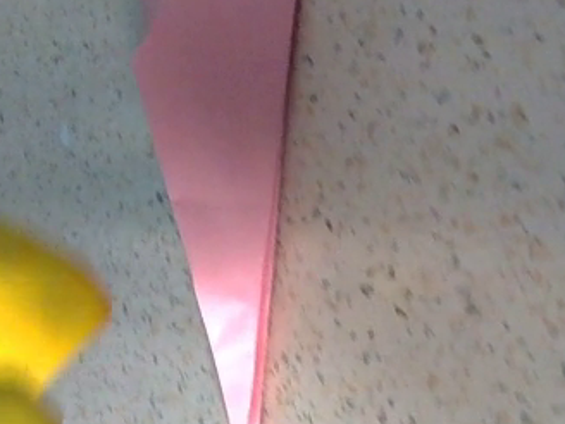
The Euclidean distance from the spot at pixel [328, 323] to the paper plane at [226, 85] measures 0.081 metres.
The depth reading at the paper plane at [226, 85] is 0.216 metres.
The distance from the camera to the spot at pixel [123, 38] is 0.257 metres.
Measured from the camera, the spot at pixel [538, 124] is 0.141 metres away.
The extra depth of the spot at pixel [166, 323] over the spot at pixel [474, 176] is 0.096 metres.
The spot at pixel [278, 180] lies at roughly 0.201 metres from the camera.
